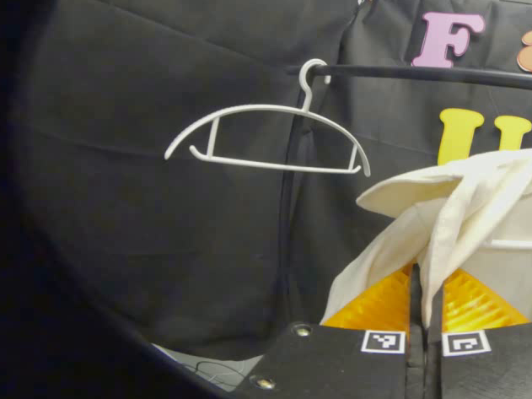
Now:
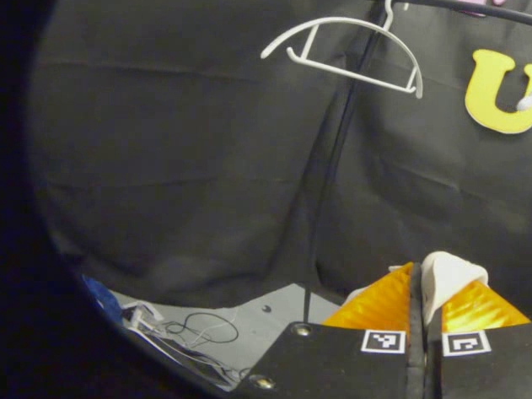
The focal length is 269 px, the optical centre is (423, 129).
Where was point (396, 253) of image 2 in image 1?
hidden
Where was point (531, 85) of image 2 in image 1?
[504, 139]
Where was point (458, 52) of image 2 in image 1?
[424, 113]
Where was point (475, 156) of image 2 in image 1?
hidden
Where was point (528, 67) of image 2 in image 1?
[498, 119]
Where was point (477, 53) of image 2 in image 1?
[443, 113]
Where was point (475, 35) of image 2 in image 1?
[439, 92]
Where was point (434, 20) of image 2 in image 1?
[394, 81]
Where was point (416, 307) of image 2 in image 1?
on the gripper
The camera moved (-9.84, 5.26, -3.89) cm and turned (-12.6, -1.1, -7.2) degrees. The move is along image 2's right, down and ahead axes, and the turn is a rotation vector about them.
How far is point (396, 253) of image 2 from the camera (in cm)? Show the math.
Same point in image 1: hidden, so can't triangulate
Depth ≈ 97.4 cm
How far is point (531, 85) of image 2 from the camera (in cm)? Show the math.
Same point in image 1: (504, 139)
Lens distortion: too large to triangulate
Depth ≈ 93.5 cm
